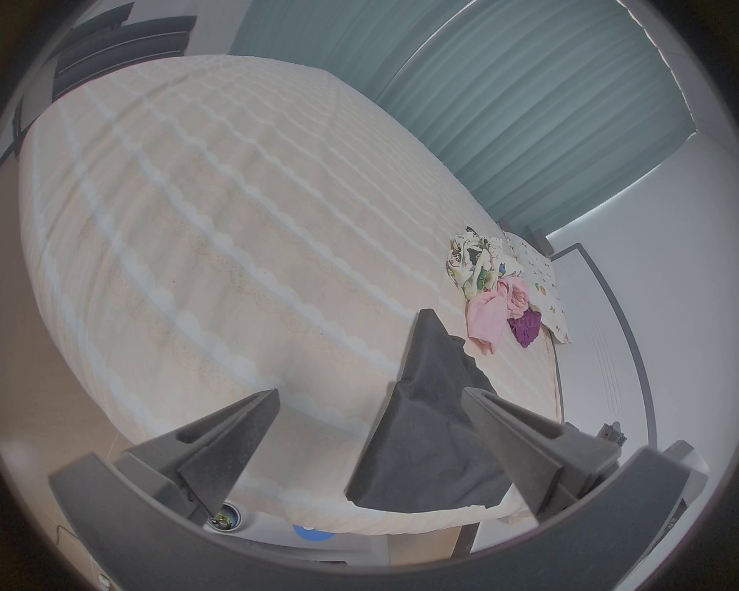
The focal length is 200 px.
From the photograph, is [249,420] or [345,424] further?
[345,424]

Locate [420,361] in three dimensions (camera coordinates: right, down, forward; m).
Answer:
(0.060, 0.076, 0.219)

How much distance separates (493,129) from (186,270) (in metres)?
1.711

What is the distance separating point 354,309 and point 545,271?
1343 mm

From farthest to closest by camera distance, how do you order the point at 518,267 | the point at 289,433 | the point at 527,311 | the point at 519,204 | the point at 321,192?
the point at 519,204 > the point at 527,311 > the point at 518,267 > the point at 321,192 > the point at 289,433

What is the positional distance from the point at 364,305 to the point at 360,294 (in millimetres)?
15

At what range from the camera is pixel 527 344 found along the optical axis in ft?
1.739

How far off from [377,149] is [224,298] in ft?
1.811

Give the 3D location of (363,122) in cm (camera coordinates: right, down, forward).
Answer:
(-1.5, -59.5, 55.4)

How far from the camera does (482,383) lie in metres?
0.275

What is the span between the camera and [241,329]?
0.146 meters

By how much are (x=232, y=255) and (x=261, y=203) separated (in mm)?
82

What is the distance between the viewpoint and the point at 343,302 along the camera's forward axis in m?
0.220

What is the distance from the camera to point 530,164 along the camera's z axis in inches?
40.19

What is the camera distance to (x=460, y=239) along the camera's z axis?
457mm

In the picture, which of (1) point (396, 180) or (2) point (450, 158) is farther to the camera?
(2) point (450, 158)

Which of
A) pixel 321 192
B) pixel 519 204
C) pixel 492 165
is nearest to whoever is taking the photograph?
pixel 321 192

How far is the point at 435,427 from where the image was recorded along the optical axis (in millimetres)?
196

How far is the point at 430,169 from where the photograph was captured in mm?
740

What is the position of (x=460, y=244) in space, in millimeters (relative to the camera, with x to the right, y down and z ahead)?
(221, -122, 444)

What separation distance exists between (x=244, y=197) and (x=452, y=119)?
1.540 metres

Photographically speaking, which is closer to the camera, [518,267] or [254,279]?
[254,279]

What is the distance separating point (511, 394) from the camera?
0.379 m
